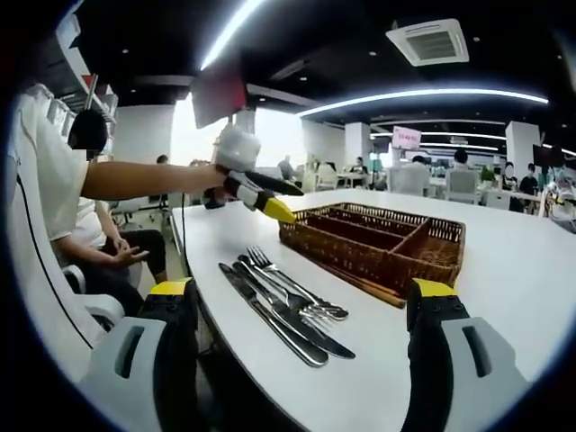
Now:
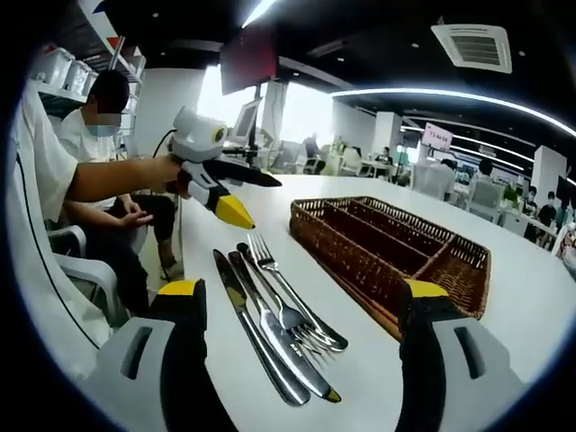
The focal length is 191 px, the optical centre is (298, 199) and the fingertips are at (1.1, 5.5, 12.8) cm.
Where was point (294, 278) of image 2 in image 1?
[292, 273]
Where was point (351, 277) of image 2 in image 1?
[340, 265]
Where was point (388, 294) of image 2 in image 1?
[374, 272]
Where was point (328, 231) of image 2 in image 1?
[315, 233]
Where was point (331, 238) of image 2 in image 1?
[318, 238]
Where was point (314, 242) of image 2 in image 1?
[304, 245]
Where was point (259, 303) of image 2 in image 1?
[267, 295]
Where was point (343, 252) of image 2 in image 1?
[330, 248]
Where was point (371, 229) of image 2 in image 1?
[351, 226]
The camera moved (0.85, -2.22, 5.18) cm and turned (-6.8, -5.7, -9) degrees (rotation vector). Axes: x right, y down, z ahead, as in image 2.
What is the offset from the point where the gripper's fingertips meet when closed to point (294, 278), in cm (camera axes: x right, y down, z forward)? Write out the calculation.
In image 1: (292, 273)
Lens distortion: small
Without the rotation = (292, 273) rotated by (6.8, 5.7, 9) degrees = (301, 248)
Shift in y = 248 − 278 = -30 px
Pixels from centre = 248 − 199 = 49 px
Depth = (focal length × move down − pixels from centre × move ahead) ÷ shift = (191 × (-2.22) − 49 × 5.18) ÷ (-30) = (-424.02 − 253.82) ÷ (-30) = -677.84 ÷ (-30) = 22.6 cm
Right of the camera ≈ -0.6 cm
Down from the camera ≈ 9.9 cm
From the fingertips = (right, down, depth) − fingertips = (-0.6, 9.9, 22.6) − (1.1, 5.5, 12.8) = (-1.7, 4.4, 9.8) cm
Is that point where the fingertips would close? no
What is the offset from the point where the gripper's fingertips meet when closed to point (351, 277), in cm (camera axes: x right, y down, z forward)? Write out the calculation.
In image 1: (340, 265)
Lens distortion: too large to triangulate
Estimated depth ≈ 22.5 cm
Right of the camera ≈ 6.8 cm
Down from the camera ≈ 10.1 cm
From the fingertips = (right, down, depth) − fingertips = (6.8, 10.1, 22.5) − (1.1, 5.5, 12.8) = (5.7, 4.6, 9.7) cm
Is that point where the fingertips would close? no
